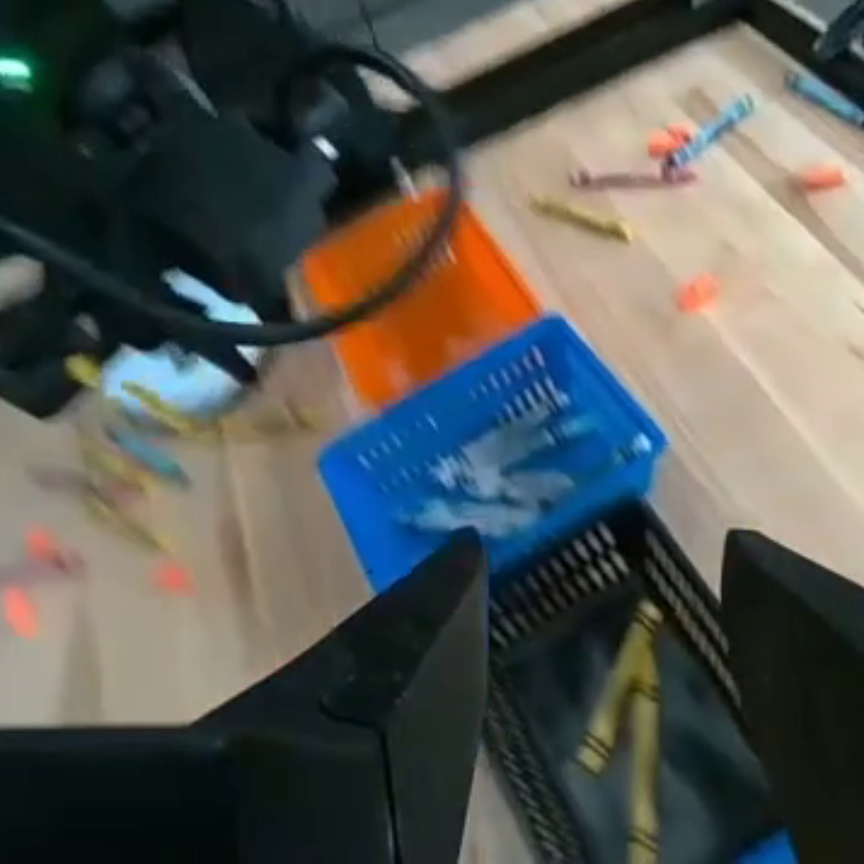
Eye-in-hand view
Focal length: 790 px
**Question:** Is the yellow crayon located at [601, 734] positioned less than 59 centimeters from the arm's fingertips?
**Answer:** yes

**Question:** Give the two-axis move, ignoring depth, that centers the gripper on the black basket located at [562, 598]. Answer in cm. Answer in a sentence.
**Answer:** I'd say 0.1 centimeters left and 15.7 centimeters down.

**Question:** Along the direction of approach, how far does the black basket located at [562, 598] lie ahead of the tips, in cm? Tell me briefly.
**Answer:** Roughly 23.4 centimeters ahead of the tips.

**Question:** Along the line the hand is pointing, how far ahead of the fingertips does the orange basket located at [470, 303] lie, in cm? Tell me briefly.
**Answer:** Around 42.9 centimeters forward.

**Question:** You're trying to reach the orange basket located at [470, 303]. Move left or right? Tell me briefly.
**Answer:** Easy: left.

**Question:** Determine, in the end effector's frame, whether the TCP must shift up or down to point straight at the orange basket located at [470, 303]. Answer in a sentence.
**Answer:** Go down.

